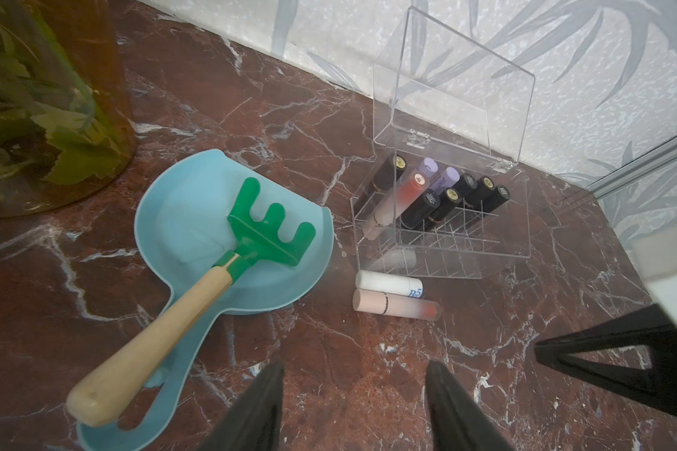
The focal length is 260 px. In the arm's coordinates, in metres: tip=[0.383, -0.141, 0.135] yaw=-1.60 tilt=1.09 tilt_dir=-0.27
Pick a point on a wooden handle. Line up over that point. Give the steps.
Wooden handle: at (159, 333)
Going straight down, the gripper lands at: (283, 390)
Gap right in the image ≈ -0.080 m
Gap up in the image ≈ 0.023 m
Image right, in the arm's axes = (cos(yaw), sin(yaw)) = (cos(-1.60), sin(-1.60)) = (-0.029, -1.000)
Image up, in the arm's axes = (-sin(yaw), cos(yaw)) = (1.000, -0.029)
Move = gap right × image right + gap up × image up = -0.080 × (-0.029, -1.000) + 0.023 × (1.000, -0.029) = (0.025, 0.079) m
Target = tip + move = (0.383, -0.141) + (0.025, 0.079) = (0.408, -0.062) m
Length of the move = √(0.025² + 0.079²) = 0.083 m
Lined up to begin with (within 0.02 m)? 0.083 ≥ 0.02, so no
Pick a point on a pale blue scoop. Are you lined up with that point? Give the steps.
Pale blue scoop: at (177, 199)
Going straight down, the gripper lands at: (283, 390)
Gap right in the image ≈ -0.108 m
Gap up in the image ≈ 0.128 m
Image right, in the arm's axes = (cos(yaw), sin(yaw)) = (cos(-1.60), sin(-1.60)) = (-0.029, -1.000)
Image up, in the arm's axes = (-sin(yaw), cos(yaw)) = (1.000, -0.029)
Move = gap right × image right + gap up × image up = -0.108 × (-0.029, -1.000) + 0.128 × (1.000, -0.029) = (0.131, 0.104) m
Target = tip + move = (0.383, -0.141) + (0.131, 0.104) = (0.514, -0.037) m
Length of the move = √(0.131² + 0.104²) = 0.167 m
Lined up (within 0.02 m)? 0.167 ≥ 0.02, so no
